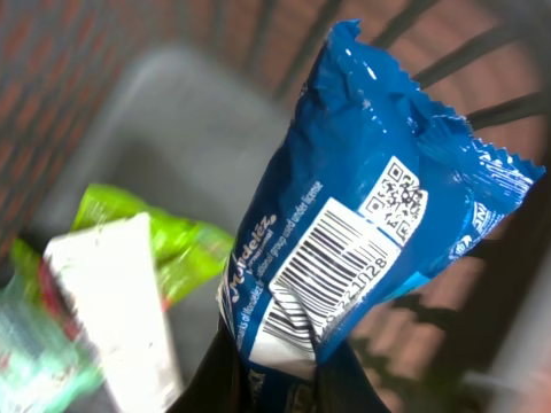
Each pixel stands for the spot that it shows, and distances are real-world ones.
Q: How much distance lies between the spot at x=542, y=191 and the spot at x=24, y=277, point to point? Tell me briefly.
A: Looks like 38.3 centimetres.
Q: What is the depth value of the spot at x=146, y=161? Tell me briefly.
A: Depth: 35.1 centimetres.
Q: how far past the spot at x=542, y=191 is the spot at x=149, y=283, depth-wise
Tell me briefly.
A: 15.8 centimetres more distance.
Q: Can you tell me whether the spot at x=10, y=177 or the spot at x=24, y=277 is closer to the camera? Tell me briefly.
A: Looks like the spot at x=10, y=177.
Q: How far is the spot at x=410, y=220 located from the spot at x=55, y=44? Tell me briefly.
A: They're about 25.9 centimetres apart.
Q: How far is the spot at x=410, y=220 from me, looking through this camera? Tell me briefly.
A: Depth: 6.8 centimetres.
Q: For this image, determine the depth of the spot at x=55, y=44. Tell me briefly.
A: It's about 23.6 centimetres away.
